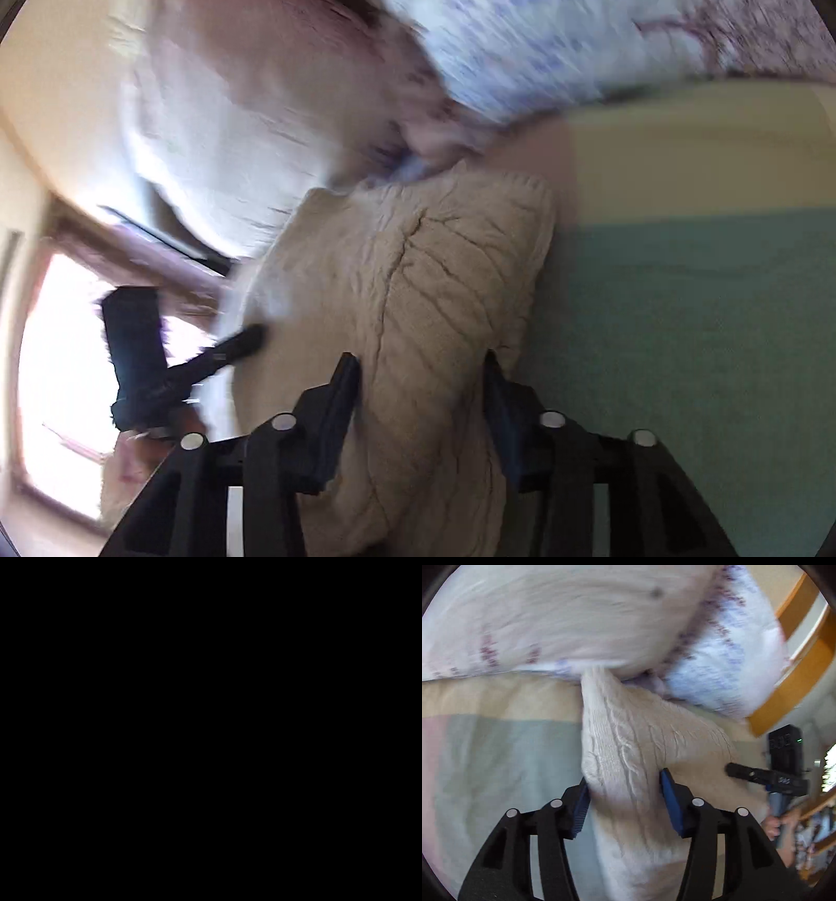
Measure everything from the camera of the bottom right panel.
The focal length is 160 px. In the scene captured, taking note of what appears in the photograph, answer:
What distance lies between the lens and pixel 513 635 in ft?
0.319

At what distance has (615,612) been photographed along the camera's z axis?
118 mm

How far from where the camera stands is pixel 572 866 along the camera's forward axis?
9.0cm

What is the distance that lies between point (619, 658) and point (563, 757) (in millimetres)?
128

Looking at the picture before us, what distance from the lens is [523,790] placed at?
0.345 feet

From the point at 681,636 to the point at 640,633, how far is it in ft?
0.384

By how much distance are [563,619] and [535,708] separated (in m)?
0.094

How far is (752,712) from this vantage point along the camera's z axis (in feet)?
1.162

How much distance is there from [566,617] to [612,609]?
0.139ft

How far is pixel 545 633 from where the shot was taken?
0.112 metres

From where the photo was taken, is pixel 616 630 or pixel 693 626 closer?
pixel 616 630

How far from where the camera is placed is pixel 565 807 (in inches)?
2.87

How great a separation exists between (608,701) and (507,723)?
103 mm

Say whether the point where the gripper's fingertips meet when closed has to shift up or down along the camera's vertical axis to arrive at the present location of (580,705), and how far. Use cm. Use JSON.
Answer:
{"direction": "up", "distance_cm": 7.1}

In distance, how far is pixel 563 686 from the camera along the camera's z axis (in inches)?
6.94

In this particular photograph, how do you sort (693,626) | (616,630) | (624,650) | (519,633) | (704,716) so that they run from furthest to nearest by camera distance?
(704,716)
(693,626)
(624,650)
(616,630)
(519,633)

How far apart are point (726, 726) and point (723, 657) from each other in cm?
20.7

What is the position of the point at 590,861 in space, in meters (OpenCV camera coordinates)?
(-0.031, 0.102, 0.099)

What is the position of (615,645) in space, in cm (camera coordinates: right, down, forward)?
(-1.4, -10.1, 15.4)

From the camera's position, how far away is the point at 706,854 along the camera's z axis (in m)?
0.042

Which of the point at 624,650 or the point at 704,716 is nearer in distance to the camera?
the point at 624,650

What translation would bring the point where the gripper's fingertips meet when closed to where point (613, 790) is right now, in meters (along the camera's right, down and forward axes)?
(-0.009, 0.000, -0.031)

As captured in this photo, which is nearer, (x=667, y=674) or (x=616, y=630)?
(x=616, y=630)

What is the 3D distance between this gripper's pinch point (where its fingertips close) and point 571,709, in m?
0.098

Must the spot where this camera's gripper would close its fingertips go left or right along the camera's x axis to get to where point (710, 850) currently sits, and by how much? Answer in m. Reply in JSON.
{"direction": "right", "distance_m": 0.032}

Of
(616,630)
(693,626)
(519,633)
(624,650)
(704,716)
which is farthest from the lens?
(704,716)

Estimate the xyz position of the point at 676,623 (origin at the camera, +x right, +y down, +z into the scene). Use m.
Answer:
(0.061, -0.144, 0.159)
